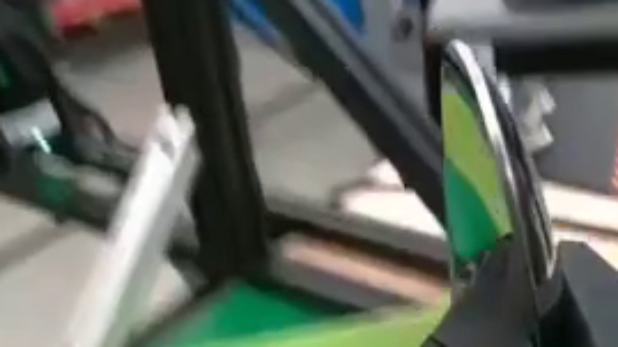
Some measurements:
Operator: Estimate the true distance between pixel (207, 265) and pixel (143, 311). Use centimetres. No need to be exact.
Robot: It's about 5 centimeters.
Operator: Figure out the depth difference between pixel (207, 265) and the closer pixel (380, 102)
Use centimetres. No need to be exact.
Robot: My estimate is 12 centimeters.
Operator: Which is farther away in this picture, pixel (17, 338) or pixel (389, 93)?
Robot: Pixel (17, 338), I'd say.
